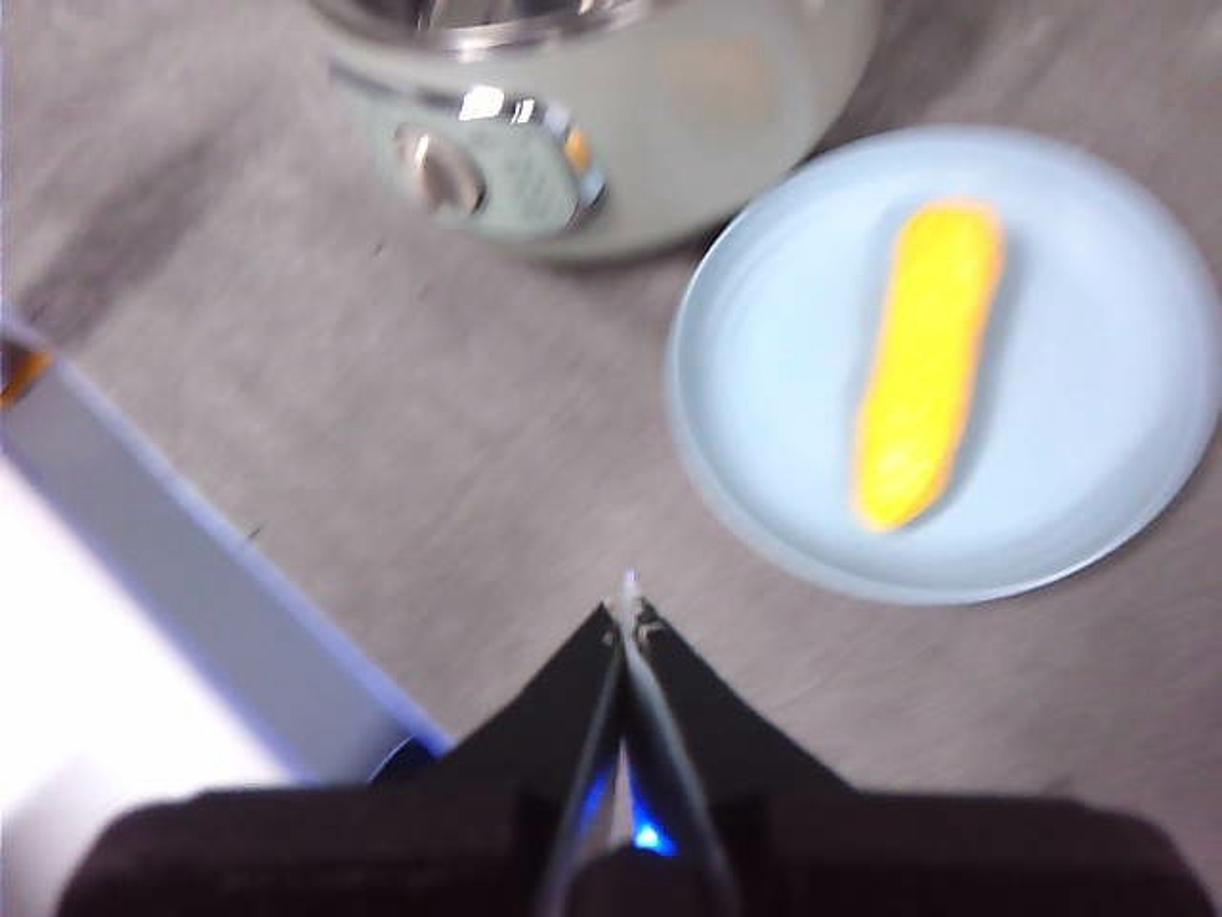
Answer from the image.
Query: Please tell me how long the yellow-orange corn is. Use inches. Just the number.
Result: 5.2
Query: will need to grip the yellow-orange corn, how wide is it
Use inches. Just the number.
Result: 1.5
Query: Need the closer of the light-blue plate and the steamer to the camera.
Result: steamer
